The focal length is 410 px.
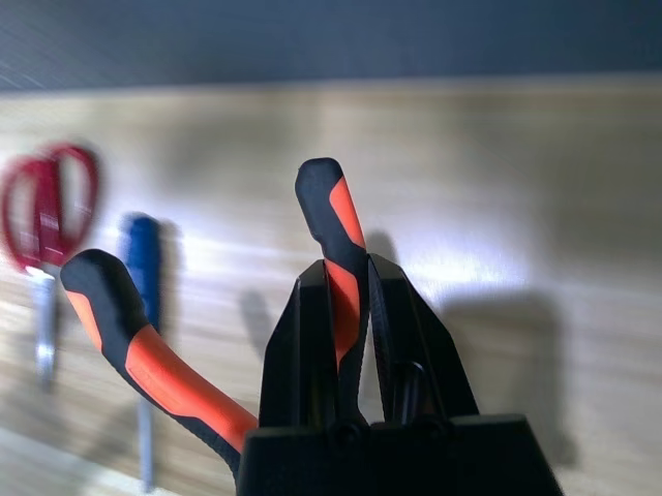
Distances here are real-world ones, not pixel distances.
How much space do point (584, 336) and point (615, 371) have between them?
0.018m

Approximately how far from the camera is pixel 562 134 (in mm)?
199

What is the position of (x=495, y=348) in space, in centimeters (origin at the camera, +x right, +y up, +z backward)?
(8.0, -4.8, -19.1)

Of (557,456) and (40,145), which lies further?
(40,145)

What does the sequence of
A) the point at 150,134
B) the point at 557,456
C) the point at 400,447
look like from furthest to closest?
the point at 150,134, the point at 557,456, the point at 400,447

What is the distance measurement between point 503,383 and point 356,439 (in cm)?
15.0

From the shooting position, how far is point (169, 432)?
231 millimetres

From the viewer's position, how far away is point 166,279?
0.251 m

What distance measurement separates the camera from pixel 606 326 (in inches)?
7.08

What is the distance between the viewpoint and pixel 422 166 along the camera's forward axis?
0.217 metres

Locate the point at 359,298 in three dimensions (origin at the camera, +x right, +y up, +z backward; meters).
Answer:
(0.010, -0.015, -0.121)

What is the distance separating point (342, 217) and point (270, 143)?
15.0 centimetres

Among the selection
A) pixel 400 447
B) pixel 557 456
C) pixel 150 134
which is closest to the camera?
pixel 400 447

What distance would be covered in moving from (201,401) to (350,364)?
0.045 m

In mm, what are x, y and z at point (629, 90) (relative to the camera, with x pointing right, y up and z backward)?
(144, 75, -192)

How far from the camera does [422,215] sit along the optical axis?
0.212 meters

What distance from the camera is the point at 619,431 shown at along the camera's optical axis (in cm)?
17.1

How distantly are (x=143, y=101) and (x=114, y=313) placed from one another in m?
0.231

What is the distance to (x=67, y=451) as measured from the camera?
0.248m

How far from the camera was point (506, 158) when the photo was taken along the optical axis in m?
0.205

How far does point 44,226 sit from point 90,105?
96mm

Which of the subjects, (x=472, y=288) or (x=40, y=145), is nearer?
(x=472, y=288)

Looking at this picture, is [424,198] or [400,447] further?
[424,198]
